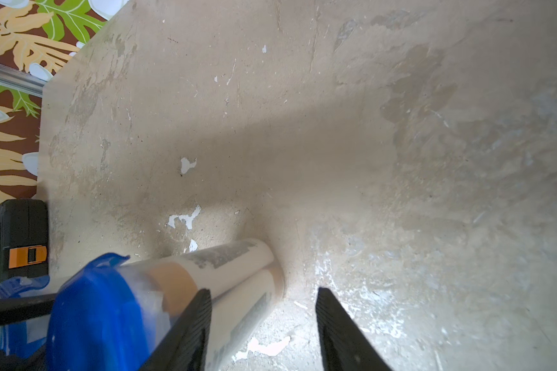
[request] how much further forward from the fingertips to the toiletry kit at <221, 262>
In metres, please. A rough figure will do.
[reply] 0.05 metres.
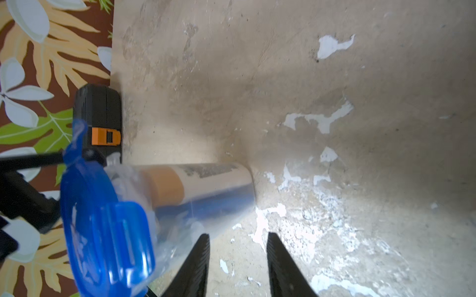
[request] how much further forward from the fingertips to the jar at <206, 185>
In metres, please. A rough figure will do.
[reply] 0.05 metres.
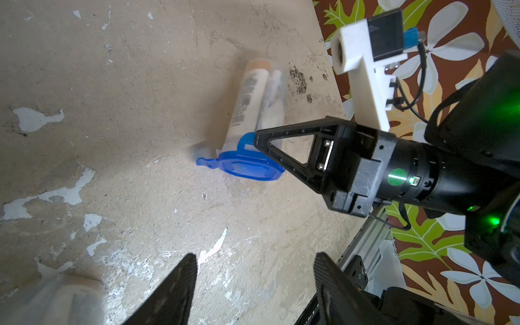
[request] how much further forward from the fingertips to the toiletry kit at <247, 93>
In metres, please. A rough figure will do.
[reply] 0.19 metres.
